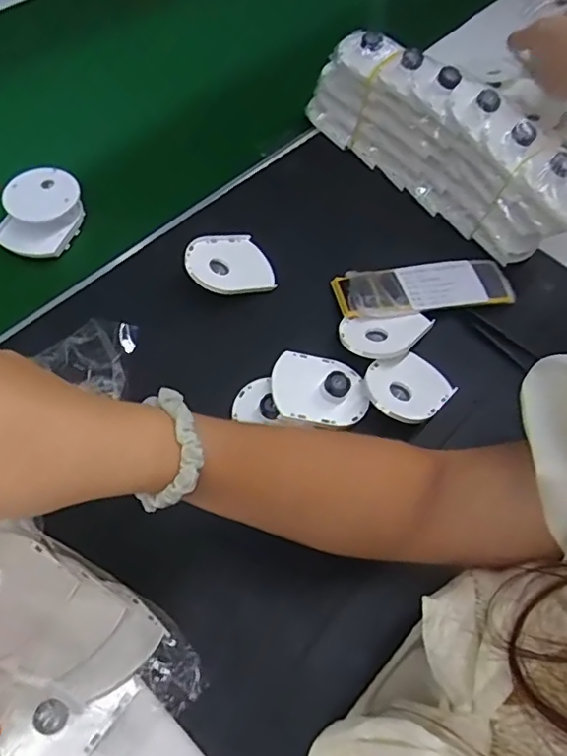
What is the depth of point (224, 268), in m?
0.48
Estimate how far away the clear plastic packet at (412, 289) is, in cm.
49.3
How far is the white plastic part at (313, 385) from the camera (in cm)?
43.5
